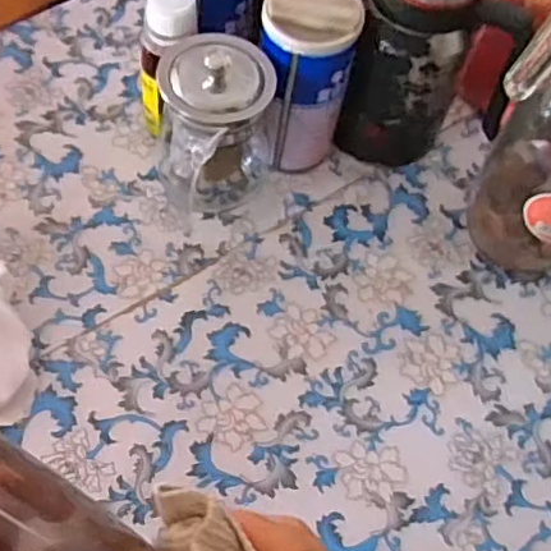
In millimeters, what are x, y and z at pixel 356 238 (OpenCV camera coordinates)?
(58, -25, 567)

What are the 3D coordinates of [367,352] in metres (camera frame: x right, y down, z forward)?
(0.062, 0.055, 0.516)

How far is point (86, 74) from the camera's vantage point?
2.057 feet

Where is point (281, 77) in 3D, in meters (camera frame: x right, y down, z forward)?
(0.002, -0.129, 0.516)

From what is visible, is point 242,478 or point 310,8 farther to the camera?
point 310,8

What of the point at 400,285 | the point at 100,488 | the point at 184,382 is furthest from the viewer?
the point at 400,285

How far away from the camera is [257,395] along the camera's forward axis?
0.49m

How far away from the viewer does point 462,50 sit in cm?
54.2

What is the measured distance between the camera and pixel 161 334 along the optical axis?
50.5 centimetres

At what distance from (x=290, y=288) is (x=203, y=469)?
0.15 metres

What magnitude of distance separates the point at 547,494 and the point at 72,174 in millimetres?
406

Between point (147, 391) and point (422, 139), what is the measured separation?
293 mm

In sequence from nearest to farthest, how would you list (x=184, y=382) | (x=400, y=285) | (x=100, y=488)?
(x=100, y=488), (x=184, y=382), (x=400, y=285)

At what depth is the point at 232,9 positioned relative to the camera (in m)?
0.55

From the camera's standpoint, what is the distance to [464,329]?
53.5cm

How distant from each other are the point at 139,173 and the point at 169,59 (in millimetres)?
107

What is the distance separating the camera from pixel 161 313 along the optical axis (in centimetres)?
51.4

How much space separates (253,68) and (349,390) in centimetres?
22.0

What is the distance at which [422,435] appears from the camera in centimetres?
48.8

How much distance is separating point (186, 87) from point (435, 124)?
20.6 centimetres

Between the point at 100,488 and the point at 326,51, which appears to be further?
the point at 326,51

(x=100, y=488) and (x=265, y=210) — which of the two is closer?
(x=100, y=488)

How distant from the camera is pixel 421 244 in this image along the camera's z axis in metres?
0.57
